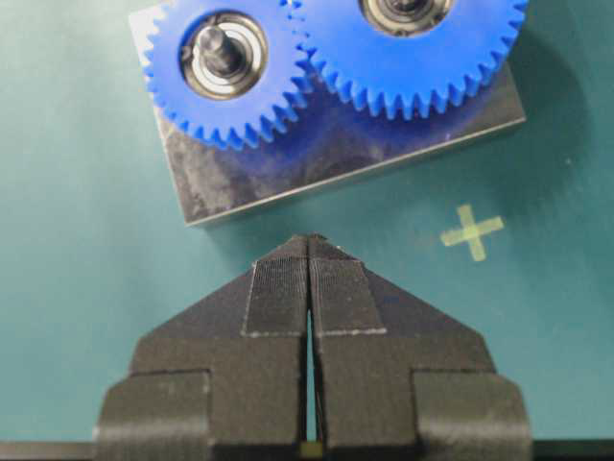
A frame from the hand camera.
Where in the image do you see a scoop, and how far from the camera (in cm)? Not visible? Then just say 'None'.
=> None
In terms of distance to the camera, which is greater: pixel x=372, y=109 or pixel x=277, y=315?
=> pixel x=372, y=109
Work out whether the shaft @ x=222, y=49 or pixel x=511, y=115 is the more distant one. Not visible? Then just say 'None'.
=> pixel x=511, y=115
